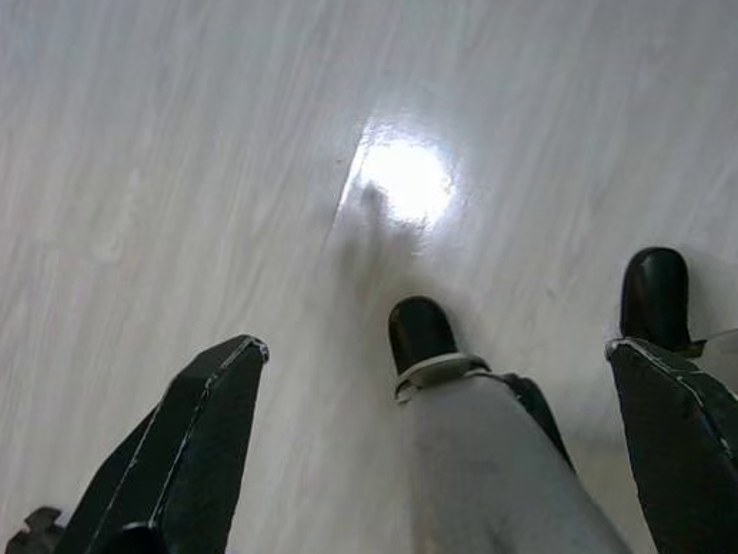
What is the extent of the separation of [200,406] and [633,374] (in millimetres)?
72

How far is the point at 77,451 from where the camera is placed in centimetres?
70.3

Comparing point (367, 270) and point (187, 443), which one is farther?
point (367, 270)

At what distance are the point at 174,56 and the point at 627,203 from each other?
0.524 m

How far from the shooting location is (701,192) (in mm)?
628

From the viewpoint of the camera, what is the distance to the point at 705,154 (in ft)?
2.065

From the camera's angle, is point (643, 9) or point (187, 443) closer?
point (187, 443)

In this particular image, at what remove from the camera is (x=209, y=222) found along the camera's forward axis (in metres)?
0.675

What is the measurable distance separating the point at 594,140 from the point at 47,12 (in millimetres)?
613

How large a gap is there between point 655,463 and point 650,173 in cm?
62.5

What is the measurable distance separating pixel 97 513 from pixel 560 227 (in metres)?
0.637

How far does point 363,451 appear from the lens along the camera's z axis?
0.701 m

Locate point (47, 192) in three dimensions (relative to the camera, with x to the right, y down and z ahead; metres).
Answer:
(-0.364, -0.096, 0.681)

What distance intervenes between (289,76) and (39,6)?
28.0cm

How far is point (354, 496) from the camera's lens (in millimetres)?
697

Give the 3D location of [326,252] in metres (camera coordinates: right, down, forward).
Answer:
(-0.049, -0.028, 0.673)

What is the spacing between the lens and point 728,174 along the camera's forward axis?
627 mm

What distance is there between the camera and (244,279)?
68.2 centimetres

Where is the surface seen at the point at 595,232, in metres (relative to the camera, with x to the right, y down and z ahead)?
(0.256, -0.051, 0.644)

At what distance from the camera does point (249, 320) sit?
27.08 inches
